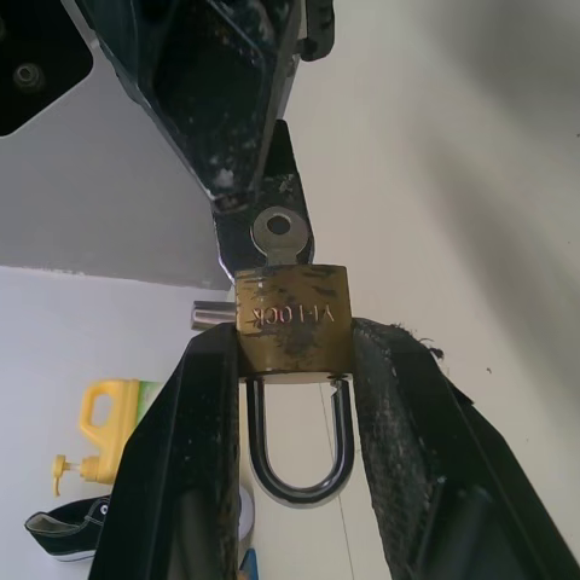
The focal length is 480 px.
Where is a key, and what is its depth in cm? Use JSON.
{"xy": [278, 233], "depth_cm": 11.4}
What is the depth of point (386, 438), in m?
0.074
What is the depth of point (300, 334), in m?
0.095
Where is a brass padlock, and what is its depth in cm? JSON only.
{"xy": [293, 319], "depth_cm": 9.6}
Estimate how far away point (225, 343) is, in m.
0.086
